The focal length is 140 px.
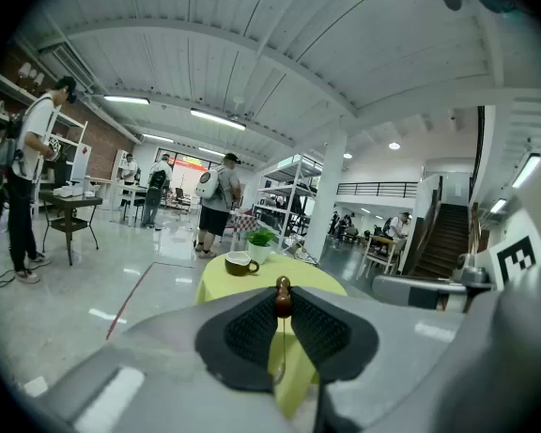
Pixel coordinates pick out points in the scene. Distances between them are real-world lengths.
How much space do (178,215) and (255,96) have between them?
13.388 ft

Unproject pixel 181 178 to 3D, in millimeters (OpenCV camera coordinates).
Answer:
(-3384, -1411, 4834)

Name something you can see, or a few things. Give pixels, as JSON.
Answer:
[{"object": "spoon", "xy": [283, 296]}]

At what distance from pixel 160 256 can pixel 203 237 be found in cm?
70.6

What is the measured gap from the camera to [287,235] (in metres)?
2.226

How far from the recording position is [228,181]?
6.334 ft

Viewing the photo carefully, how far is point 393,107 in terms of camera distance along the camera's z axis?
113.6cm

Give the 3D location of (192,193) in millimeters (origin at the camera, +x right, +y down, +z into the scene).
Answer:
(-3025, -892, 5063)

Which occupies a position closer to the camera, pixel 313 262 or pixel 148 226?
pixel 313 262

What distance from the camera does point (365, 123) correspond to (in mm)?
1553

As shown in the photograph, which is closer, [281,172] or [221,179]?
[221,179]

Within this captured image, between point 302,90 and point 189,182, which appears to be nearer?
point 302,90

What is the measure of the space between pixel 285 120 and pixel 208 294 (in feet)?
9.996

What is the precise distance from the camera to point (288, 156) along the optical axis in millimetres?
3562

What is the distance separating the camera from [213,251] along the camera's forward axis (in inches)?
92.55

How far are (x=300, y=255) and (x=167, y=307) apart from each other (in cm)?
156.2

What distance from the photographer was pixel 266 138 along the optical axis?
3418mm

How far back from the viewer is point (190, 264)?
5.582 ft
